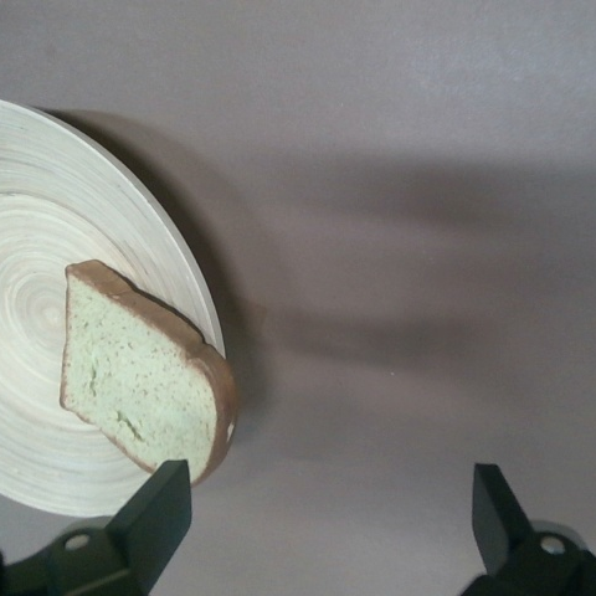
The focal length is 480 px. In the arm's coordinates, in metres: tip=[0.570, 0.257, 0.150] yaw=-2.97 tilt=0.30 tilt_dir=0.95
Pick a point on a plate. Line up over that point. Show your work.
Plate: pixel (55, 204)
Going straight down, the gripper lands at: (399, 319)
Offset right in the picture ≈ -0.223 m
Offset up in the picture ≈ 0.071 m
Picture right, in the arm's axes = (cos(yaw), sin(yaw)) = (cos(-2.97), sin(-2.97)) = (-0.985, -0.171)
Picture up, in the arm's axes = (-sin(yaw), cos(yaw)) = (0.171, -0.985)
Move = offset right × picture right + offset up × picture up = -0.223 × (-0.985, -0.171) + 0.071 × (0.171, -0.985) = (0.232, -0.032) m
Target = tip + move = (0.570, 0.257) + (0.232, -0.032) = (0.802, 0.225) m
Length of the move = √(0.232² + (-0.032)²) = 0.234 m
Lined up before moving (within 0.02 m)? 0.234 ≥ 0.02, so no
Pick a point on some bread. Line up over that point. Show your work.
Bread: pixel (143, 378)
Going straight down, the gripper lands at: (399, 319)
Offset right in the picture ≈ -0.156 m
Offset up in the picture ≈ -0.032 m
Picture right, in the arm's axes = (cos(yaw), sin(yaw)) = (cos(-2.97), sin(-2.97)) = (-0.985, -0.171)
Picture up, in the arm's axes = (-sin(yaw), cos(yaw)) = (0.171, -0.985)
Move = offset right × picture right + offset up × picture up = -0.156 × (-0.985, -0.171) + (-0.032) × (0.171, -0.985) = (0.148, 0.058) m
Target = tip + move = (0.570, 0.257) + (0.148, 0.058) = (0.718, 0.315) m
Length of the move = √(0.148² + 0.058²) = 0.159 m
Lined up before moving (within 0.02 m)? 0.159 ≥ 0.02, so no
